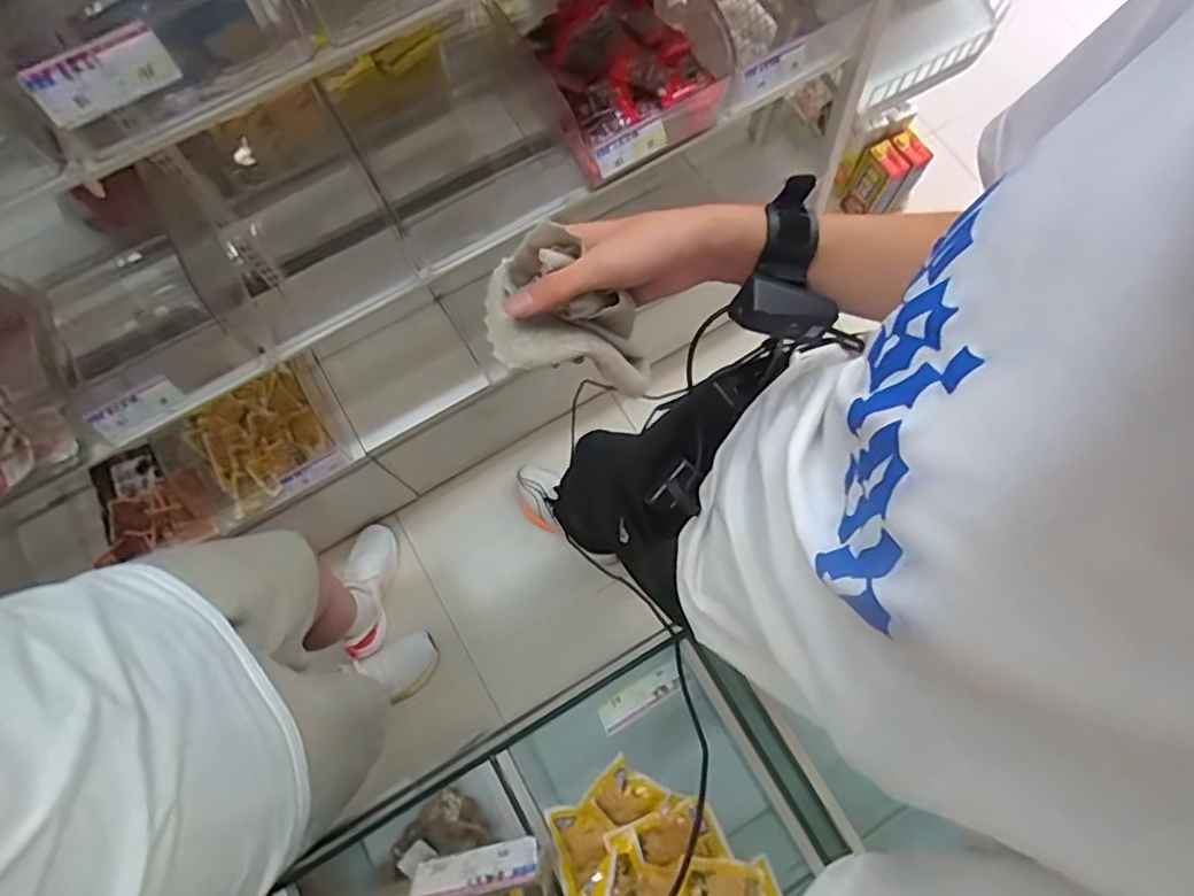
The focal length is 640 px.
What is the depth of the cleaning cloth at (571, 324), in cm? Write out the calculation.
Opposite edges: (537, 225), (643, 395)
Physical size ≈ 13.4 cm
Size in pixels = sqrt((643 - 537)^2 + (395 - 225)^2) = 200 px
Distance = focal length * physical size / size in pixels = 640 * 13.4 / 200 = 42.9 cm
